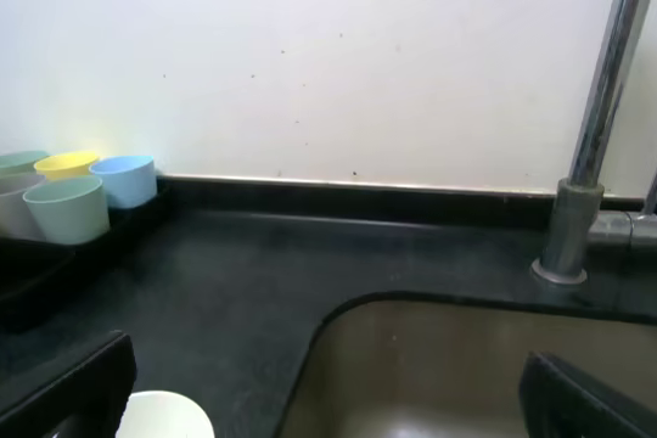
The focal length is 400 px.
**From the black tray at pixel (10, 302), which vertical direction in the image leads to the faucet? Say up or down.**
up

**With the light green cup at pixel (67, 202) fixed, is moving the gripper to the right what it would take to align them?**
no

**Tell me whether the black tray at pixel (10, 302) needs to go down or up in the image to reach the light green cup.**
up

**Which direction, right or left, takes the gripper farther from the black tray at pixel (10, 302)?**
right

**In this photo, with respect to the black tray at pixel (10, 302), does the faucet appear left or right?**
right

